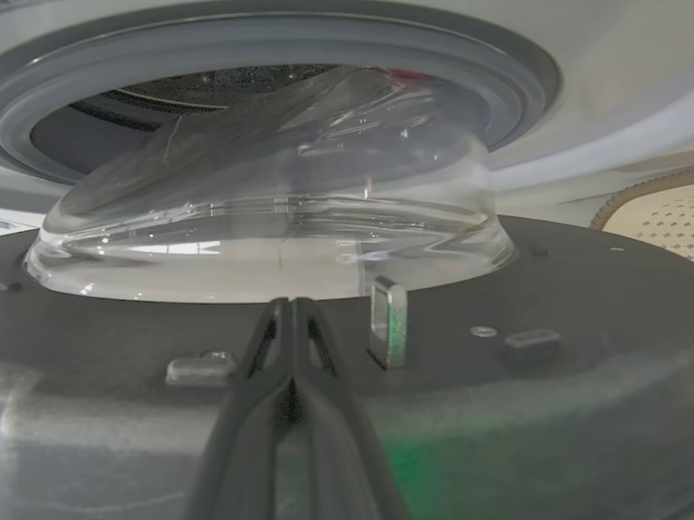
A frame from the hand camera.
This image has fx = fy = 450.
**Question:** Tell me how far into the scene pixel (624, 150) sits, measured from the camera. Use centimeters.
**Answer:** 30.5 centimeters

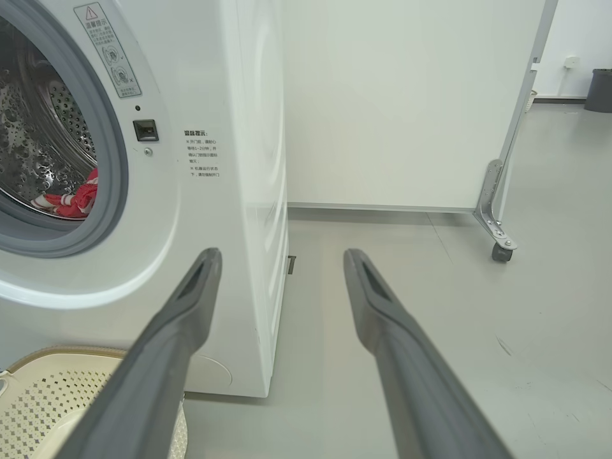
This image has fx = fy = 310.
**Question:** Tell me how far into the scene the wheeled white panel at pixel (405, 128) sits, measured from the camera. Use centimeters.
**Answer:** 92.9 centimeters

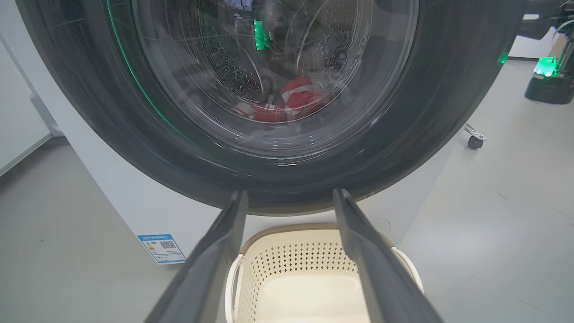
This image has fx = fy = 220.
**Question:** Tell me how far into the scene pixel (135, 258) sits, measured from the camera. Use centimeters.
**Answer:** 45.0 centimeters

